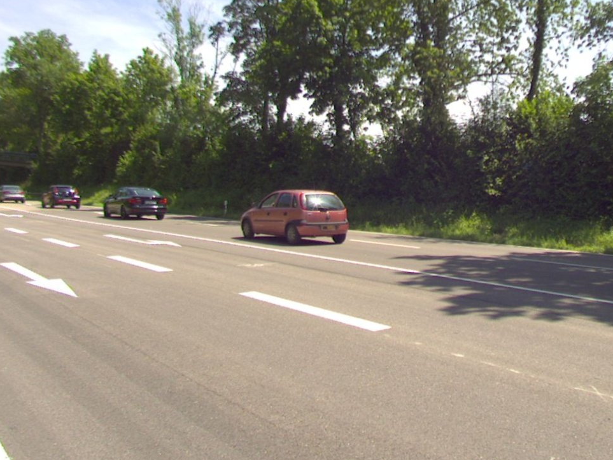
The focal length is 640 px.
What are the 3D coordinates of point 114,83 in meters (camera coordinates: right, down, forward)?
(-19.15, -14.43, 66.93)

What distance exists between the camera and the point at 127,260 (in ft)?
45.0

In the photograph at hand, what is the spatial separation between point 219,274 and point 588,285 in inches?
242

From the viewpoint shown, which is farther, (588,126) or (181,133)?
(181,133)

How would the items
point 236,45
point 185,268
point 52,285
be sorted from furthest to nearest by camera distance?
1. point 236,45
2. point 185,268
3. point 52,285

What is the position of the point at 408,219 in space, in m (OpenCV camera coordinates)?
(4.49, -0.44, 27.59)

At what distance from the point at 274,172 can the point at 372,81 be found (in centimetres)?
859

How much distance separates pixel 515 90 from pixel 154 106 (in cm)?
4460

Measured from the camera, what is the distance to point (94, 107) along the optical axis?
69.5 m

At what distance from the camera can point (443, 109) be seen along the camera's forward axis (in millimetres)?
28654

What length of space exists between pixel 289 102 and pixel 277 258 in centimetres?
2458

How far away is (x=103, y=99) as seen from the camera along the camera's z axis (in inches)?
2586

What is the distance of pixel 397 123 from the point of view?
31.6 metres

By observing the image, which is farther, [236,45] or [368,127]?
[236,45]

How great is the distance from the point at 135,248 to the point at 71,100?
63.6 meters

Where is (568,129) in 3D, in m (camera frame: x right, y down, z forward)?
(9.88, -3.65, 22.73)

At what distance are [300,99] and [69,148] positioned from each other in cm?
5068

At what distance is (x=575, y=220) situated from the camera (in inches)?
858

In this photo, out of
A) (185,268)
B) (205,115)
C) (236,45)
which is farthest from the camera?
(205,115)

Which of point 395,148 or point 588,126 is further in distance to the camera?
point 395,148

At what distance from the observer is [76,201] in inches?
1707

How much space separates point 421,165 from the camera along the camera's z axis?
28.5 m

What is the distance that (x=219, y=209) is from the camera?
4217 centimetres
